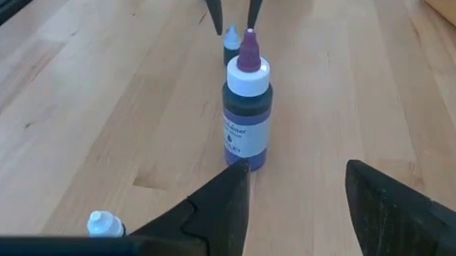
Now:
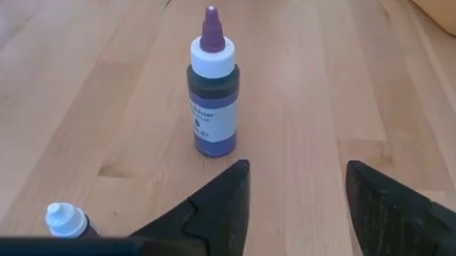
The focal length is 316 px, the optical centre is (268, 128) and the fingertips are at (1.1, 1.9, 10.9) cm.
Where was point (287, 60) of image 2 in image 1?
[317, 79]
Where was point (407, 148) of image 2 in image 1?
[438, 170]
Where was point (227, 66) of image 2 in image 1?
[261, 85]
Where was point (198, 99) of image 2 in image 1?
[231, 115]
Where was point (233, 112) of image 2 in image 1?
[264, 130]
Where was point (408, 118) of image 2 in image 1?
[440, 139]
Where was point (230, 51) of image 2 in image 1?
[265, 71]
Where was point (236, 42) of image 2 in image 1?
[270, 62]
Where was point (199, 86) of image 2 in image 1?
[233, 104]
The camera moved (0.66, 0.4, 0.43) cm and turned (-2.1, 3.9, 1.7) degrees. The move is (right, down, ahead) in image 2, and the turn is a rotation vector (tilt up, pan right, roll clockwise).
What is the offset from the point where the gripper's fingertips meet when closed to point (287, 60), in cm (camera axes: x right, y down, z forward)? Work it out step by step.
Match in image 1: (317, 79)
Lens distortion: small
Corrected for the turn = (317, 79) rotated by (2.1, -3.9, -1.7) degrees = (294, 66)
Shift in x = 294 − 287 = 7 px, too small to triangulate
Depth ≈ 33.5 cm
Right of the camera = (x − centre x) × depth / focal length = (287 − 268) × 33.5 / 316 = 2.0 cm
Down from the camera = (y − centre y) × depth / focal length = (60 − 128) × 33.5 / 316 = -7.2 cm
Offset = (right, down, depth) − fingertips = (2.0, -7.2, 33.5) − (1.1, 1.9, 10.9) = (0.9, -9.1, 22.6) cm
Between the fingers? no
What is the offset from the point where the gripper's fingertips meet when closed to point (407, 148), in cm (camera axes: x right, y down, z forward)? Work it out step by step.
Match in image 1: (438, 170)
Lens distortion: small
Corrected for the turn = (438, 170) rotated by (2.1, -3.9, -1.7) degrees = (412, 153)
Shift in x = 412 − 407 = 5 px, too small to triangulate
Depth ≈ 27.1 cm
Right of the camera = (x − centre x) × depth / focal length = (407 − 268) × 27.1 / 316 = 11.9 cm
Down from the camera = (y − centre y) × depth / focal length = (148 − 128) × 27.1 / 316 = 1.7 cm
Offset = (right, down, depth) − fingertips = (11.9, 1.7, 27.1) − (1.1, 1.9, 10.9) = (10.8, -0.2, 16.2) cm
Between the fingers? no
